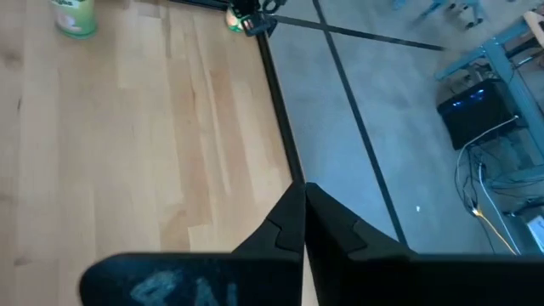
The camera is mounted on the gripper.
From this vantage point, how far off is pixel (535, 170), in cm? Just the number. 226.7
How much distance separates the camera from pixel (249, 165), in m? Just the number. 0.593
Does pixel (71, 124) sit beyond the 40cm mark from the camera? Yes
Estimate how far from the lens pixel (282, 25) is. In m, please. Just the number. 2.078
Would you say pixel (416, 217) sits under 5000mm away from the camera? Yes
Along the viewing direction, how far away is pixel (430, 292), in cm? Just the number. 3.5
